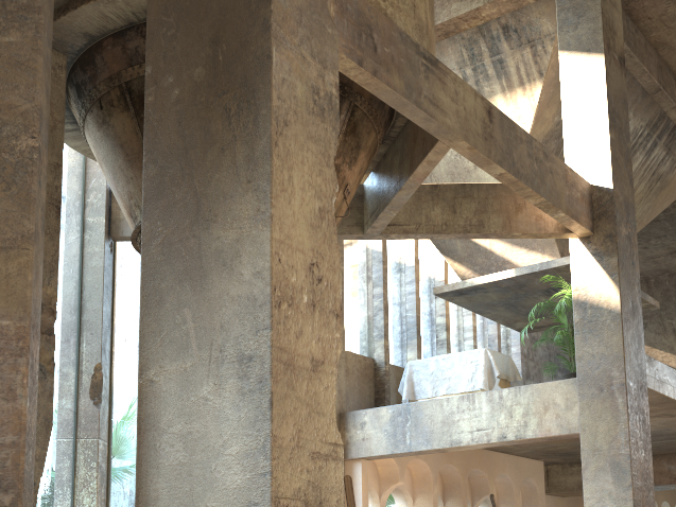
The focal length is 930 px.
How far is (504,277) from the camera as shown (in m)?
14.7

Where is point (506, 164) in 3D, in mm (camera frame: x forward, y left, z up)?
(9940, -1750, 898)

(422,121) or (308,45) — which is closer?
(308,45)

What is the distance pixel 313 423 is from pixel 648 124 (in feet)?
41.4

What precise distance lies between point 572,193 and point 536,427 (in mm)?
2962

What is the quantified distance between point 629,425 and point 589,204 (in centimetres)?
279

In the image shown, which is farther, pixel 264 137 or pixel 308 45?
pixel 308 45

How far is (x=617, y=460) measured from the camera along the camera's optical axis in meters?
10.6

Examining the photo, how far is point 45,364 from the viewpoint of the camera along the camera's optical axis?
8032mm

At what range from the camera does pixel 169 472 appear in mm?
5267

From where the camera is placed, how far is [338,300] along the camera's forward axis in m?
5.59

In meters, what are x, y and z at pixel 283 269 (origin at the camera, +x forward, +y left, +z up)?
(5.24, 0.30, -0.10)

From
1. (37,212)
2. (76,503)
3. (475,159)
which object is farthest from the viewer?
(76,503)

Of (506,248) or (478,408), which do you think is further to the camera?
(506,248)

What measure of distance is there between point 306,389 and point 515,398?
743 cm

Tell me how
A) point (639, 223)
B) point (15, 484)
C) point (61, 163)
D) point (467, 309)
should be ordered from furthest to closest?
1. point (639, 223)
2. point (467, 309)
3. point (61, 163)
4. point (15, 484)

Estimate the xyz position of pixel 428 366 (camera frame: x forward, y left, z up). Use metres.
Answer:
(13.83, -1.34, -1.67)

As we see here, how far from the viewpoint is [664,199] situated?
1776 centimetres

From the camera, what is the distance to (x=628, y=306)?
11312 mm

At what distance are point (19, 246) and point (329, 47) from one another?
2243mm

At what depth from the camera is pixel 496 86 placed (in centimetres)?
1428

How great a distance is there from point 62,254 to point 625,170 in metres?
37.4

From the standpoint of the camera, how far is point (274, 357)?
5.01 m
